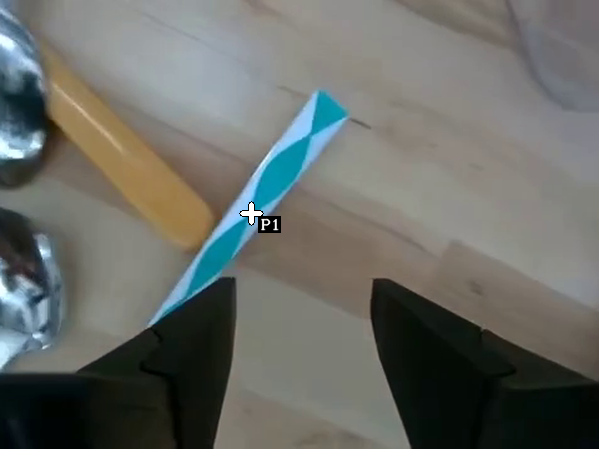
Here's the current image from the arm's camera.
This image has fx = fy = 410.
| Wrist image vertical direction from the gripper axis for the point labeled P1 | Up |
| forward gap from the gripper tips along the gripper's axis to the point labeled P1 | 3cm |
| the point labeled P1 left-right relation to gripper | Left |
